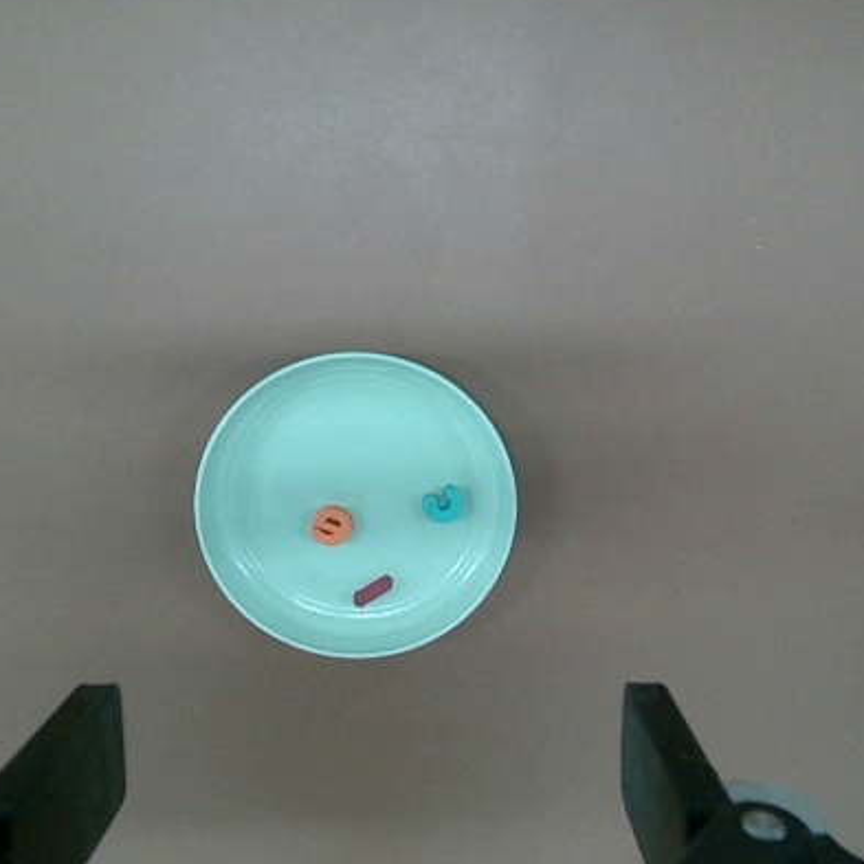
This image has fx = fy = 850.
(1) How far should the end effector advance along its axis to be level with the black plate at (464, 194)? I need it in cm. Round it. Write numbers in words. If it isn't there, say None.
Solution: None
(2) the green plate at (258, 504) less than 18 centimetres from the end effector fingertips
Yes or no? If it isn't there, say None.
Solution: no
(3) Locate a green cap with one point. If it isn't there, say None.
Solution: None
